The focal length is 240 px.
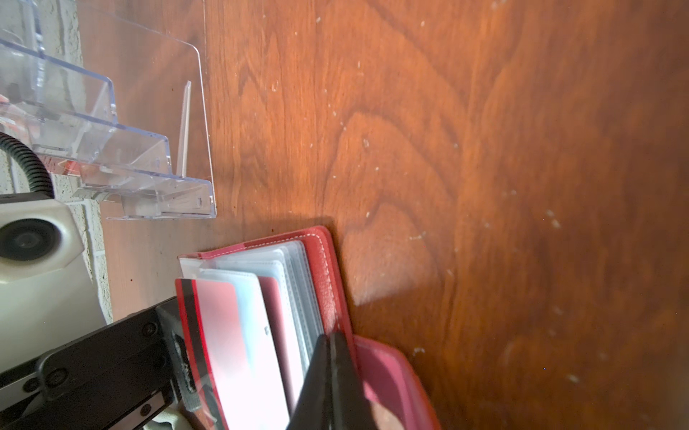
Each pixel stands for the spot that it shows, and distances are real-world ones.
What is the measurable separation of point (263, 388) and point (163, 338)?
0.301 ft

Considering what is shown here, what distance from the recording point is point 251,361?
0.111 metres

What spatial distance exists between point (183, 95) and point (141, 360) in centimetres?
16.6

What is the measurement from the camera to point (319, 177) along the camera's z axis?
99mm

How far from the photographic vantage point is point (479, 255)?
6.5 centimetres

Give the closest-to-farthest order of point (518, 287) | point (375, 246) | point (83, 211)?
point (518, 287), point (375, 246), point (83, 211)

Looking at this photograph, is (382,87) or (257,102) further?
(257,102)

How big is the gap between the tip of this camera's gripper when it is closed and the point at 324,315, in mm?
11

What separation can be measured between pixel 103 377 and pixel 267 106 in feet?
0.537

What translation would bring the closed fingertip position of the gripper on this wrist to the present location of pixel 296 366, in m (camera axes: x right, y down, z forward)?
(-0.012, 0.008, 0.002)

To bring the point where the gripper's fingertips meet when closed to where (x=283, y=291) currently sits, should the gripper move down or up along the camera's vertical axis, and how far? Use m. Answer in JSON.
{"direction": "up", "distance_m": 0.020}

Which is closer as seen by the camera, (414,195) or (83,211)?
(414,195)

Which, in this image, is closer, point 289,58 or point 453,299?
point 453,299

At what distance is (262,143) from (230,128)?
0.032m

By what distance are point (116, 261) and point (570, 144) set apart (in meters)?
0.582

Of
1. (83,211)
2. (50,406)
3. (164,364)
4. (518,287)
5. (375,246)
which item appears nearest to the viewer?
(518,287)

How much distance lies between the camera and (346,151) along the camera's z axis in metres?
0.089

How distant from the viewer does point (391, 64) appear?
0.248ft

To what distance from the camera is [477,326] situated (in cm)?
6.6

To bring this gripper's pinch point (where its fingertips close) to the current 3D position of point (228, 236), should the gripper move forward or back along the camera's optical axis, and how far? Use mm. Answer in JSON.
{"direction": "forward", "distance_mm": 59}

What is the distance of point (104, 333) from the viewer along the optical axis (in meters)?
0.134

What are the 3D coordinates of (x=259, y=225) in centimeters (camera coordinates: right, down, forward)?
(-3.8, 0.8, 13.0)

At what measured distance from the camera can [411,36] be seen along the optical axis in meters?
0.071

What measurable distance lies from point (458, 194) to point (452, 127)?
0.017 metres

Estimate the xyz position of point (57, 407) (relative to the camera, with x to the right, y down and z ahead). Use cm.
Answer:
(-13.2, 9.1, 11.7)

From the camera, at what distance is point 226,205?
152 mm

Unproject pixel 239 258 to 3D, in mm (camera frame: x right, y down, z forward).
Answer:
(-43, 22, 116)
